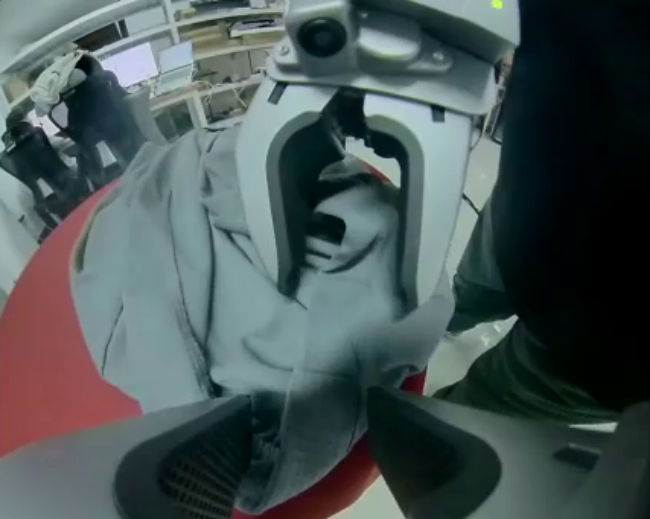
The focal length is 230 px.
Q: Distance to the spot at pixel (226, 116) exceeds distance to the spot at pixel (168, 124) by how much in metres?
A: 0.63
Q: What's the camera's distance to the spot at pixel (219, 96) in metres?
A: 2.37
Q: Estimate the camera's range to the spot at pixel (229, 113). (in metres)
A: 2.53
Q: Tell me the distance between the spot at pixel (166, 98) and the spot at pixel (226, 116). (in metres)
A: 1.33
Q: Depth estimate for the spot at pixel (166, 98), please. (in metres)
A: 1.32
